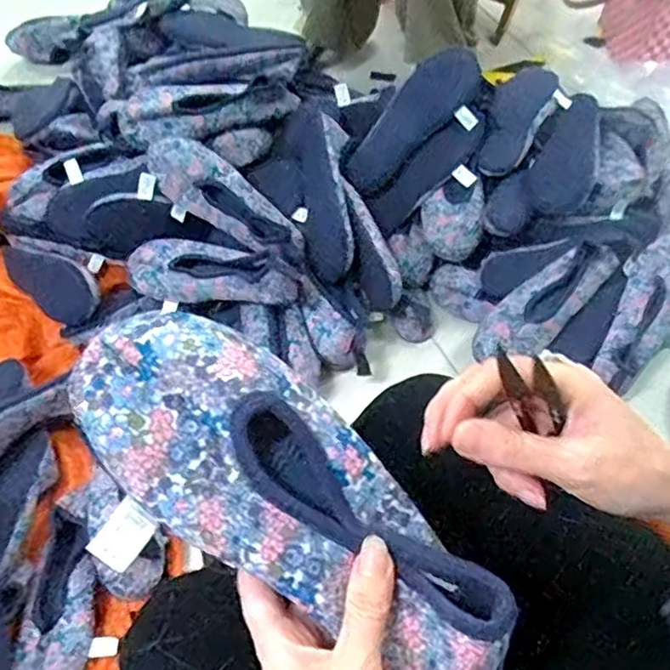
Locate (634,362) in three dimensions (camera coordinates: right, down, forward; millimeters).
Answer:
(423, 39, 905)

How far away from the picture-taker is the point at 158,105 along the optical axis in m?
0.960

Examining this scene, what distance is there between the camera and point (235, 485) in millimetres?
307

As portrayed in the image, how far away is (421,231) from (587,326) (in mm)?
292

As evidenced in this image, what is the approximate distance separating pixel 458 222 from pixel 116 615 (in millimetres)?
728

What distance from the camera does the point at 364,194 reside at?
1045mm

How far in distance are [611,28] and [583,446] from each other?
152.1 centimetres

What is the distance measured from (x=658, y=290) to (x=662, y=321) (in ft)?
0.149

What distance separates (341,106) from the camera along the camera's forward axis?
1.075 meters

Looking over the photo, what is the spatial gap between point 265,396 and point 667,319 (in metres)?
0.793

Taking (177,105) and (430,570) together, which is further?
(177,105)

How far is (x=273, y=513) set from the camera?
30.7 centimetres

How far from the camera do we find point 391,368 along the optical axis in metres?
0.996

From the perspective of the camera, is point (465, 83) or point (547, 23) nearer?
point (465, 83)

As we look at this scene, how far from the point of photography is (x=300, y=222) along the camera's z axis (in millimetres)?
1015

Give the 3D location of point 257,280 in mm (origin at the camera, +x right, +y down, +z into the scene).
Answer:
(-113, -79, 928)

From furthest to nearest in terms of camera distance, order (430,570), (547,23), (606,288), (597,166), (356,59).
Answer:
(547,23) → (356,59) → (597,166) → (606,288) → (430,570)

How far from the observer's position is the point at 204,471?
12.04 inches

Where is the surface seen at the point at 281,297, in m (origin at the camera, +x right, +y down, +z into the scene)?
(-0.079, -0.055, 0.933)

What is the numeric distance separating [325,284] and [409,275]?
0.150 meters

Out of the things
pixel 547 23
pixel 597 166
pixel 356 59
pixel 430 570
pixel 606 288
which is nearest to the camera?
pixel 430 570

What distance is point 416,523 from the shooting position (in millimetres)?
331

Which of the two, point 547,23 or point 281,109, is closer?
point 281,109
